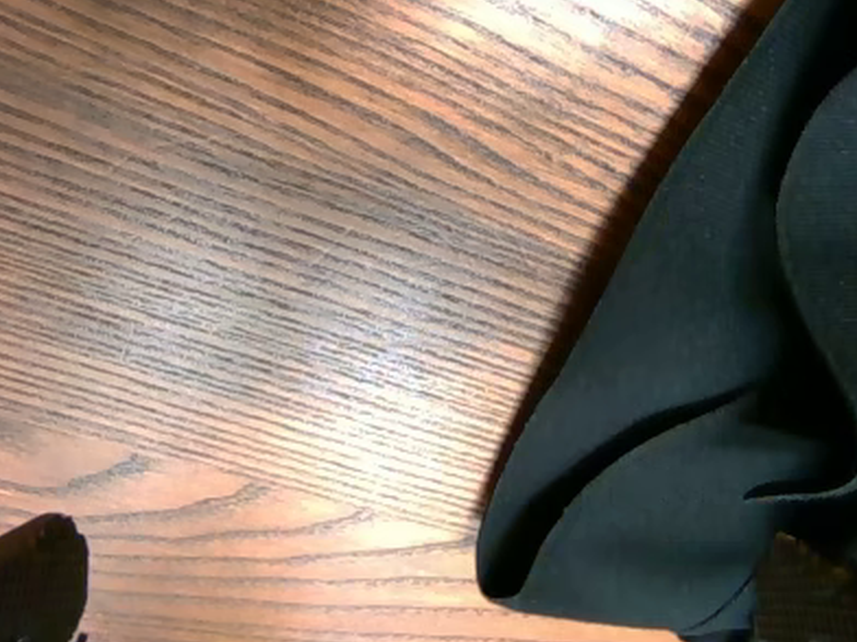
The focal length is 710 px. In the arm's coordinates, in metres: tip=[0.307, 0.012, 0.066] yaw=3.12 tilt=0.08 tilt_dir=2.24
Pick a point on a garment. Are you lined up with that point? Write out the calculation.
Garment: at (840, 381)
Going straight down, the gripper lands at: (407, 289)
Gap right in the picture: about 0.101 m
Gap up in the picture: about -0.020 m
Picture right, in the arm's axes = (cos(yaw), sin(yaw)) = (cos(3.12), sin(3.12)) = (-1.000, 0.022)
Picture up, in the arm's axes = (-sin(yaw), cos(yaw)) = (-0.022, -1.000)
Move = gap right * picture right + gap up * picture up = 0.101 * (-1.000, 0.022) + (-0.020) * (-0.022, -1.000) = (-0.101, 0.022) m
New position = tip + move = (0.307, 0.012) + (-0.101, 0.022) = (0.206, 0.034) m
Length of the move = sqrt((-0.101)^2 + 0.022^2) = 0.103 m
Lined up (within 0.02 m)? 0.103 >= 0.02, so no
